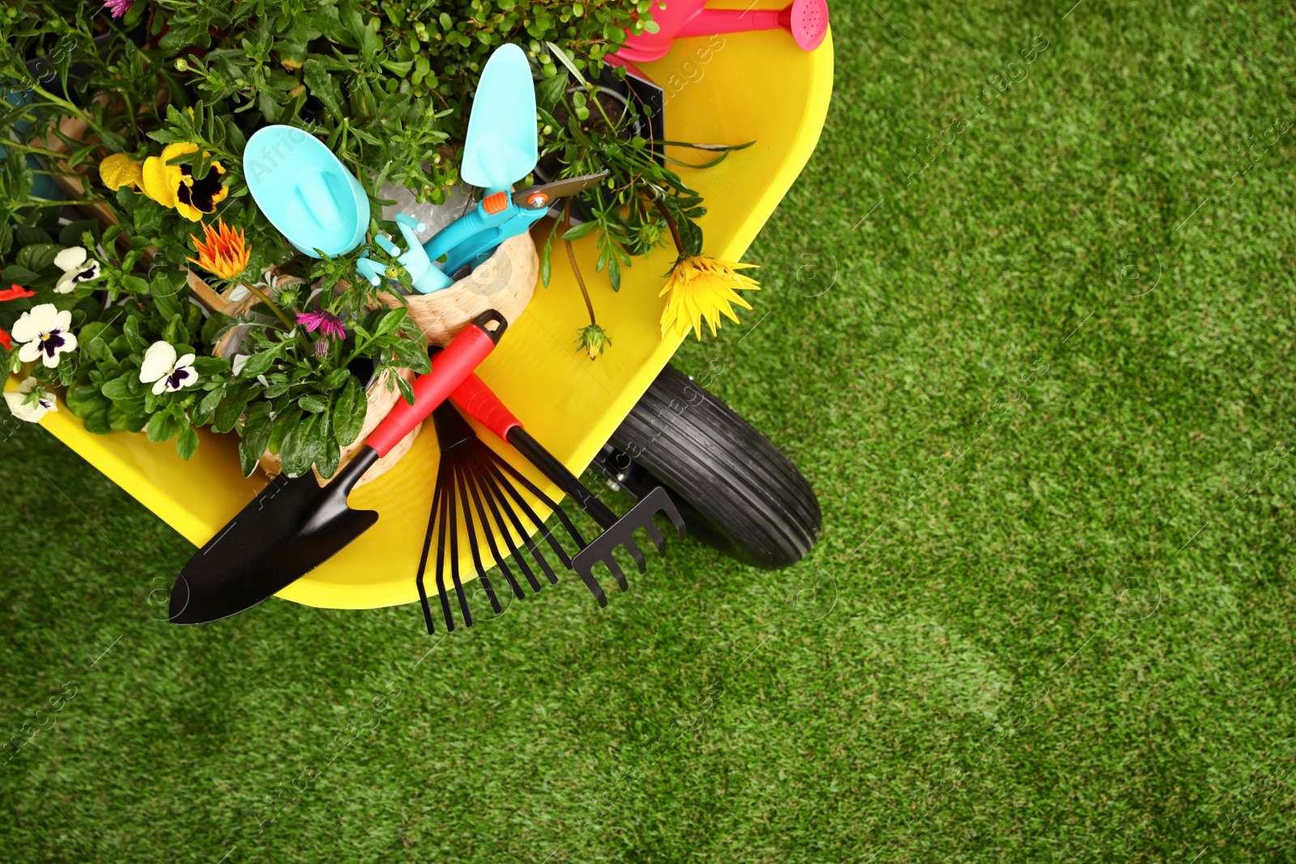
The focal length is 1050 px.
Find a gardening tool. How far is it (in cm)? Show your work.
Position in the image: (310, 507)
Edges: (172, 623), (507, 323)
Size in pixels = sqrt((507 - 172)**2 + (623 - 323)**2) = 450 px
True size ~ 31.4 cm
Distance from the camera = focal length * true size / size in pixels = 1050 * 31.4 / 450 = 73.3 cm
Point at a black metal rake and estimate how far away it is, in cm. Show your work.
Position in the image: (483, 513)
Edges: (447, 399), (499, 611)
Size in pixels = sqrt((499 - 447)**2 + (611 - 399)**2) = 218 px
True size ~ 16.1 cm
Distance from the camera = focal length * true size / size in pixels = 1050 * 16.1 / 218 = 77.5 cm
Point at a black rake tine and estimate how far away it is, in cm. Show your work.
Position in the image: (425, 555)
Edges: (428, 634), (437, 472)
Size in pixels = sqrt((437 - 428)**2 + (634 - 472)**2) = 162 px
True size ~ 11.6 cm
Distance from the camera = focal length * true size / size in pixels = 1050 * 11.6 / 162 = 75.2 cm
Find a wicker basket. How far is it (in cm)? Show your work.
Position in the image: (369, 425)
Edges: (271, 478), (414, 377)
Size in pixels = sqrt((414 - 271)**2 + (478 - 377)**2) = 175 px
True size ~ 12.3 cm
Distance from the camera = focal length * true size / size in pixels = 1050 * 12.3 / 175 = 73.8 cm
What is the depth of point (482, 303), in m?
0.762
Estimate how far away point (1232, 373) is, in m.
1.251
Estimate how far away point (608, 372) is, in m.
0.787
